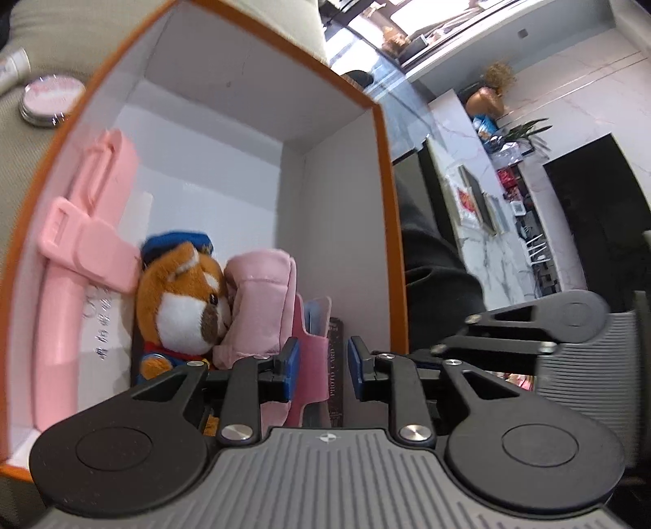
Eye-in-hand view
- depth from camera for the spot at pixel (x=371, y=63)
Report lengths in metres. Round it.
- 2.02 metres or so.
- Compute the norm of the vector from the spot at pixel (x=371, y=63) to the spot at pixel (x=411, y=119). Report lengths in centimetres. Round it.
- roughly 60 centimetres
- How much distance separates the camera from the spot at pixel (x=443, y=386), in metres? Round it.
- It's roughly 0.09 metres from the lens.
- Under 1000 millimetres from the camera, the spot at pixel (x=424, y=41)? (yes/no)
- No.
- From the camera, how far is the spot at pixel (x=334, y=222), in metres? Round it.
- Roughly 0.29 metres from the viewpoint.
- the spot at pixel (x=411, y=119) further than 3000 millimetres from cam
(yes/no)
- No.
